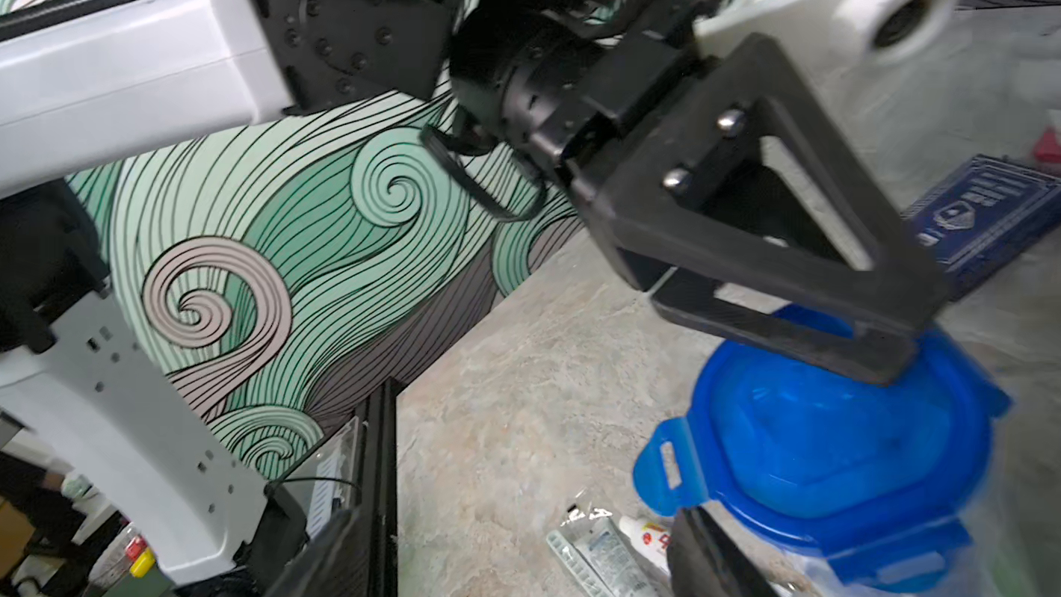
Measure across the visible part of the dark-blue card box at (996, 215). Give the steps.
True span ≈ 6.5 cm
Edges: (959, 167), (1023, 251)
Span in pixels = sqrt((1023 - 959)^2 + (251 - 167)^2) = 106 px
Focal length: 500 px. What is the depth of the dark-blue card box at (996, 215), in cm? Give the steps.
Depth = focal length * true span / span in pixels = 500 * 6.5 / 106 = 30.7 cm
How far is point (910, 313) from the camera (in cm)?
12.0
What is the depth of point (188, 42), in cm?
20.2
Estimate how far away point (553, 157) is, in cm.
15.5
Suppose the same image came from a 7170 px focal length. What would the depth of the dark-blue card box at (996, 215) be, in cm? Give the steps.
Depth = focal length * true span / span in pixels = 7170 * 6.5 / 106 = 439.7 cm
